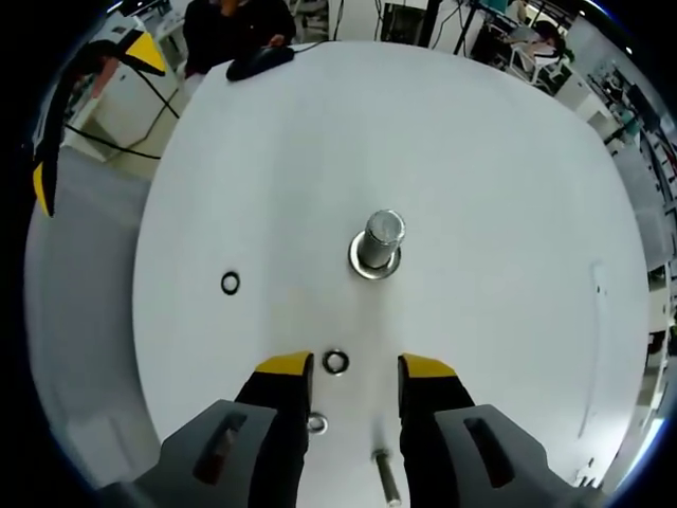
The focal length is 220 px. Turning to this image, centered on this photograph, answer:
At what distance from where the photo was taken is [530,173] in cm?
19.2

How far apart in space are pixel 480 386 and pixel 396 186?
185 millimetres

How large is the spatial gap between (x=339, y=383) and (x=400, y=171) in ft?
0.585

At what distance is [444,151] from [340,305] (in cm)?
17.7

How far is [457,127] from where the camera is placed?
0.660 feet

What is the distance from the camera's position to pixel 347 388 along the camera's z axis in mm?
143

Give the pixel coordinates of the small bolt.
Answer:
[383,470]

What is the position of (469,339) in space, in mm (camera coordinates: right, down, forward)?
(97, 63, 150)

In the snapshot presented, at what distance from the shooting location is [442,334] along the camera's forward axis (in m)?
0.152

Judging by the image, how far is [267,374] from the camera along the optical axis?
0.079 meters

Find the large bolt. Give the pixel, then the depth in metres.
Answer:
[378,243], 0.107 metres

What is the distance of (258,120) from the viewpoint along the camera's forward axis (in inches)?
7.87

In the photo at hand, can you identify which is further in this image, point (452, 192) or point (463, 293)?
point (452, 192)

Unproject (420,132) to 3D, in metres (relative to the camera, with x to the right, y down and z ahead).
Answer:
(0.077, -0.131, 0.196)

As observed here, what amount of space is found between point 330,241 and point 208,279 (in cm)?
10.5

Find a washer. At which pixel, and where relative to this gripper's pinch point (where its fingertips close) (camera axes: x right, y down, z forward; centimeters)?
[335,361], offset (-1.1, 1.0, 2.2)

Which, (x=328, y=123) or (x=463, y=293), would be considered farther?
(x=328, y=123)

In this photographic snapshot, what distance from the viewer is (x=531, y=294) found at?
0.519 feet

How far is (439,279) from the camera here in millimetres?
161

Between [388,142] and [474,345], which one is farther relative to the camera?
[388,142]
